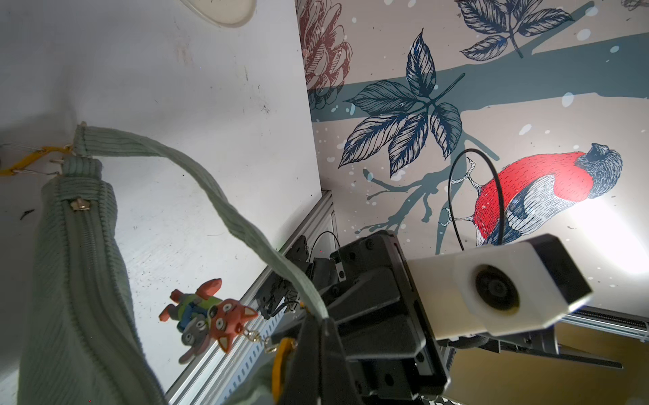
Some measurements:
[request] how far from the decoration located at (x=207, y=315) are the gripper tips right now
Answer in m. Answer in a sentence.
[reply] The Euclidean distance from the gripper fingertips to the decoration located at (x=207, y=315) is 0.078 meters.
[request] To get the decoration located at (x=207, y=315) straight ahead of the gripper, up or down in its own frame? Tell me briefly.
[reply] Go down.
